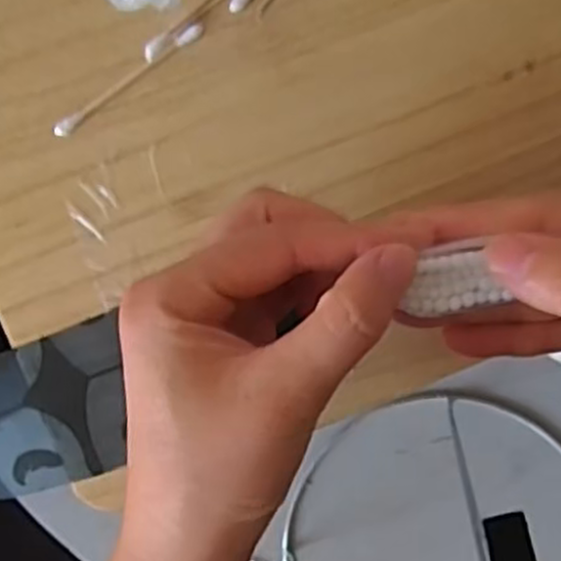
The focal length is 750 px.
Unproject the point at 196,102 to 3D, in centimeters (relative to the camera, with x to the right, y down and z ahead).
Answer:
(-3.3, -7.2, 30.7)

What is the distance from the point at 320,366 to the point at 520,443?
65.9 cm

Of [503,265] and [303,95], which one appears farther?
[303,95]

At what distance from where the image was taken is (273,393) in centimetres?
20.9

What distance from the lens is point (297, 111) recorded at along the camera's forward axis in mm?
301

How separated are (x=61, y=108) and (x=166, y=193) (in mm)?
55

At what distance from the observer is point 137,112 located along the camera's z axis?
310 mm

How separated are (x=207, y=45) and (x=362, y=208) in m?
0.090

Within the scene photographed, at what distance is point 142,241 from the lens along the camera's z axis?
316mm

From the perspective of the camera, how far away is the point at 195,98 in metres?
0.307

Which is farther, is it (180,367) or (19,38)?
(19,38)

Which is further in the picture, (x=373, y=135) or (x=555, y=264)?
(x=373, y=135)

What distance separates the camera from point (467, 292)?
8.93 inches

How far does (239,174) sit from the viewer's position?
1.006 ft

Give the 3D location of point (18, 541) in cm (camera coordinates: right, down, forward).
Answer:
(-13.3, 13.3, 40.7)

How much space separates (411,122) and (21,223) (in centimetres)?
16.5

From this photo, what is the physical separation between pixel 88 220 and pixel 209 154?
0.057 m

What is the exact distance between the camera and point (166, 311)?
0.220 m

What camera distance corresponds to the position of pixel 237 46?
303 millimetres

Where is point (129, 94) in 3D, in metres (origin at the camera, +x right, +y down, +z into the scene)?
(-0.060, -0.076, 0.311)

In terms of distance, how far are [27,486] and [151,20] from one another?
7.93 inches
